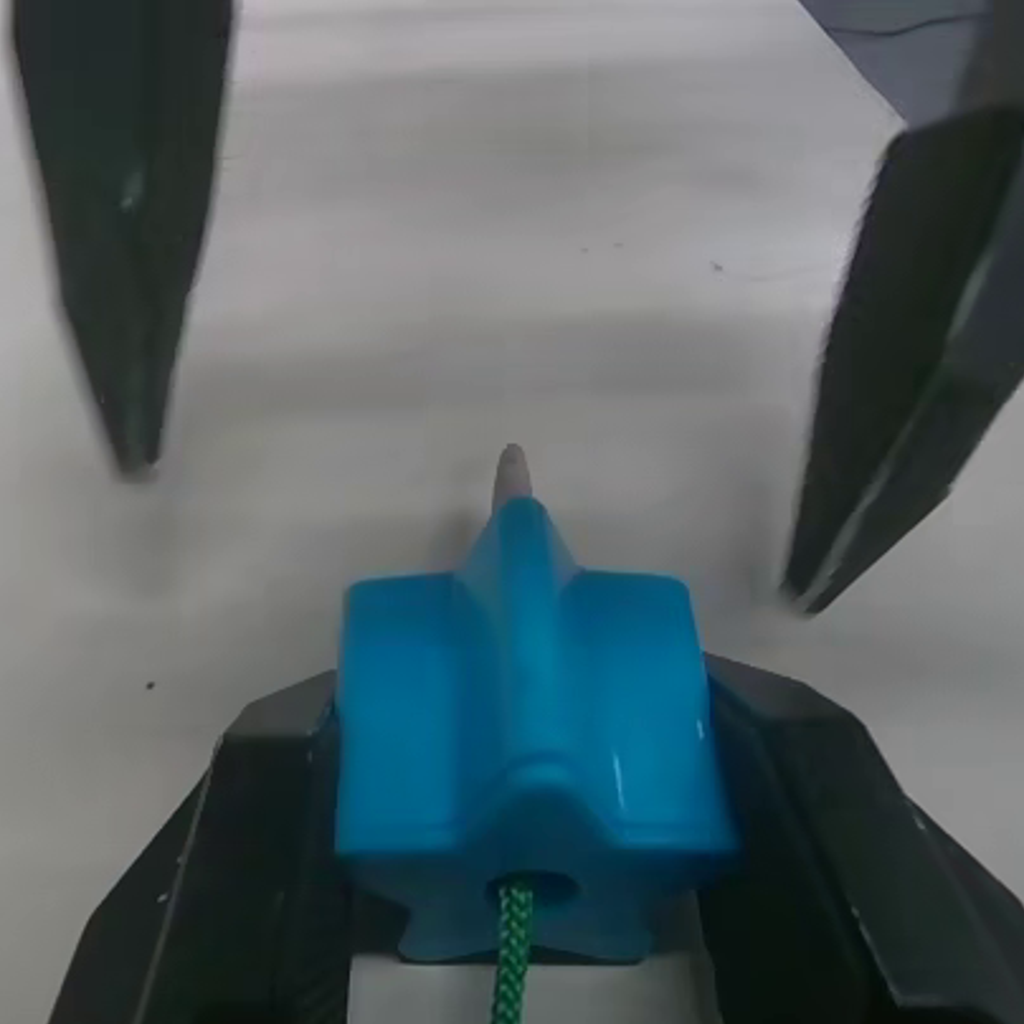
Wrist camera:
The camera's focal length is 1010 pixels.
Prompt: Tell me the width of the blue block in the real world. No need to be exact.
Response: Approx. 29mm

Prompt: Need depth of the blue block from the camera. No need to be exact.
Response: Approx. 73mm

